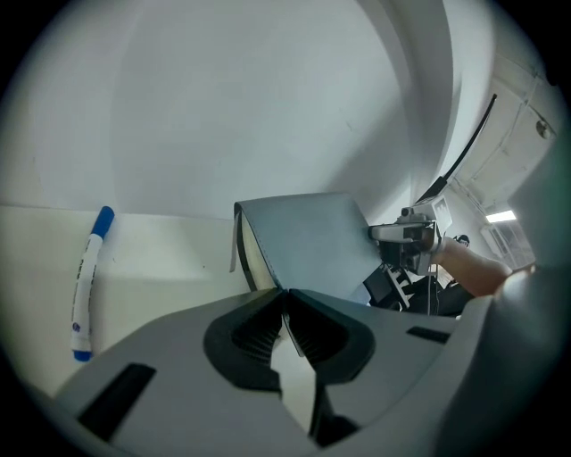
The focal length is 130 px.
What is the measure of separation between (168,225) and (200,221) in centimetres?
4.3

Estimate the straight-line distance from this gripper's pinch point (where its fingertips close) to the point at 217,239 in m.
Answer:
0.12

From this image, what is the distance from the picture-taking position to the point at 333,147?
41.3 cm

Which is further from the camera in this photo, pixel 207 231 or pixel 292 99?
pixel 292 99

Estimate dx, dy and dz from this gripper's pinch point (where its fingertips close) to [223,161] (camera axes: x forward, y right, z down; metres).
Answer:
(0.194, -0.162, -0.215)

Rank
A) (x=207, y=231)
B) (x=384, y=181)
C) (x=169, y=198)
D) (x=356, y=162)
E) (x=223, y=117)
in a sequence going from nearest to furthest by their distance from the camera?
(x=207, y=231) < (x=223, y=117) < (x=169, y=198) < (x=356, y=162) < (x=384, y=181)

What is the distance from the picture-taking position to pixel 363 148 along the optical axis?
1.537ft

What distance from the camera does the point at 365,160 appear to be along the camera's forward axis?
53.2 cm

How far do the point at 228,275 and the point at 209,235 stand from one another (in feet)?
0.20

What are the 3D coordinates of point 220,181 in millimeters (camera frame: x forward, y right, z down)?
(345, -177, -121)

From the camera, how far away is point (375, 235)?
0.690 feet

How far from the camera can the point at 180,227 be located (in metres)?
0.15

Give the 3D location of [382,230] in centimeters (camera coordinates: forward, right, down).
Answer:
(20.4, 16.9, 0.9)

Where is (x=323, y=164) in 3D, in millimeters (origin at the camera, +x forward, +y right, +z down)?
(460, 142, -223)

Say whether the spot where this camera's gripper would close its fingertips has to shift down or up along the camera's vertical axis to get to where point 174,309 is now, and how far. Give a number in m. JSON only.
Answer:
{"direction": "down", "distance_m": 0.023}

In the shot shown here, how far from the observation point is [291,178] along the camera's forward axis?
0.45 metres

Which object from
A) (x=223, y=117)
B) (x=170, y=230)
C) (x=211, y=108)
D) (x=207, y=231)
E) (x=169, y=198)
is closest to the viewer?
(x=170, y=230)

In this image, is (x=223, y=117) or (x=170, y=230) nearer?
(x=170, y=230)

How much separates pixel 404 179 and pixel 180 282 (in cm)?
153.3

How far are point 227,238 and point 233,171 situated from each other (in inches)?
9.36

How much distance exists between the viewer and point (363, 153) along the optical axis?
0.49 meters

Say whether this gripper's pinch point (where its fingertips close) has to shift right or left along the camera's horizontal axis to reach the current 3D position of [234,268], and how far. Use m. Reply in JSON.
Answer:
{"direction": "left", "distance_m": 0.069}

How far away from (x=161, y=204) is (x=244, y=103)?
338 mm

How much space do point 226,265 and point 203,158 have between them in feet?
0.89

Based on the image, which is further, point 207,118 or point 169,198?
point 169,198

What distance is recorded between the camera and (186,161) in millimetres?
257

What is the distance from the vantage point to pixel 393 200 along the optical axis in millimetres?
1254
